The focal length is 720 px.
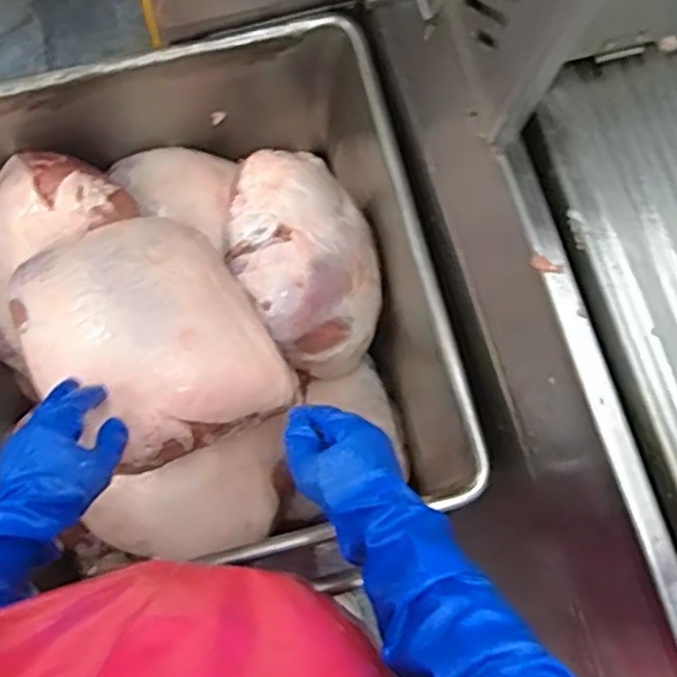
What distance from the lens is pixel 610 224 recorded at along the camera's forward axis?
24.49 inches

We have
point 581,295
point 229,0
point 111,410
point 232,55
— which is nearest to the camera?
point 581,295

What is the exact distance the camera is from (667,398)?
1.935 ft

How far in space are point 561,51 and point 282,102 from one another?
702 millimetres

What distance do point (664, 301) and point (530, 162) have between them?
0.161 metres

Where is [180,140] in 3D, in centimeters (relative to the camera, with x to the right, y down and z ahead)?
(-25.5, -31.8, 115.8)

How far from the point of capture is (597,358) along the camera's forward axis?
23.76 inches

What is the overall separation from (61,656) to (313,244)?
0.650m

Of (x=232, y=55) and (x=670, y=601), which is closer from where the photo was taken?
(x=670, y=601)

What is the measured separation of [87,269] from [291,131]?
512 mm

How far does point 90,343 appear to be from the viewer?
795 mm

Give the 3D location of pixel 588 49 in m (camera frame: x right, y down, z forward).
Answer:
(0.208, -0.242, 0.616)

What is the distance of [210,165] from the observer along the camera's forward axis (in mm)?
1137

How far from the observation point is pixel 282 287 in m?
0.892

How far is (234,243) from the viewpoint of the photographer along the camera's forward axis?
937mm

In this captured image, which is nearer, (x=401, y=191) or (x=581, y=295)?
(x=581, y=295)

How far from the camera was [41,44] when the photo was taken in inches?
70.29

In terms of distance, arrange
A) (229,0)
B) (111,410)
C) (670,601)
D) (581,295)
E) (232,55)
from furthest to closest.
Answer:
(232,55) → (229,0) → (111,410) → (581,295) → (670,601)

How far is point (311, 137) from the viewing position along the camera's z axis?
1.235 meters

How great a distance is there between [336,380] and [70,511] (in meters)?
0.567

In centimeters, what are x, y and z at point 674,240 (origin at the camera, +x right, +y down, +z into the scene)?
(28.2, -8.2, 62.0)

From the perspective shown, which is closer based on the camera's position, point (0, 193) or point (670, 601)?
point (670, 601)

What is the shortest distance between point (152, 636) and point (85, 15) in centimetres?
179.1
